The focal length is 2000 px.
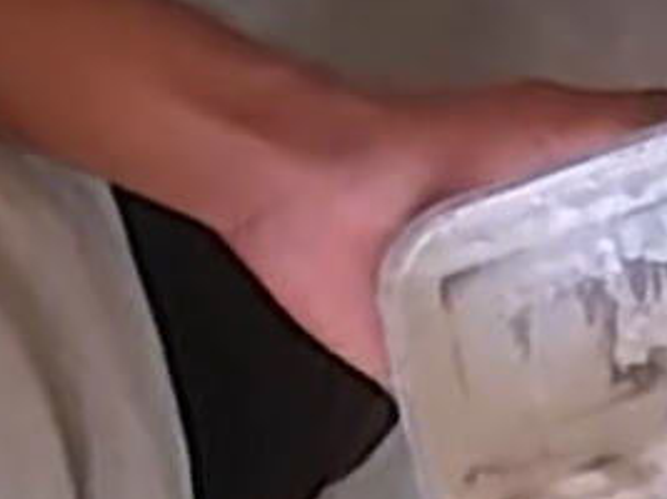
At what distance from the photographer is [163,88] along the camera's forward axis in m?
0.53

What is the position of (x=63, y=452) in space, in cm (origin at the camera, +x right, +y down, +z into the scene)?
(-6.6, 5.0, 49.0)

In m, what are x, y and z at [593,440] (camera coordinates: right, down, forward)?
(0.078, 0.057, 0.599)

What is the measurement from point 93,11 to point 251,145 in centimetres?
5.9

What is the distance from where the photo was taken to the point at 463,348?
1.914 feet

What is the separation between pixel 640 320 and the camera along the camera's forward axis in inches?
23.71

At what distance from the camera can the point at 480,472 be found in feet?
1.94

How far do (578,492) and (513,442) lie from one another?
0.080ft

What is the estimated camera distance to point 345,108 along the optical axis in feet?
1.82

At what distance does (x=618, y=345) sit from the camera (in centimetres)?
59.8

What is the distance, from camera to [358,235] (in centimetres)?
55.9

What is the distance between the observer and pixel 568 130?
0.56m

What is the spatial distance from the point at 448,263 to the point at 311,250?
0.130 feet

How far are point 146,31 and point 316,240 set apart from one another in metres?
0.08

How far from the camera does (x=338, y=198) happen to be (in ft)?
1.82

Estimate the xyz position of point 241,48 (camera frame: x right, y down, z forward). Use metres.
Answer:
(-0.025, -0.055, 0.548)
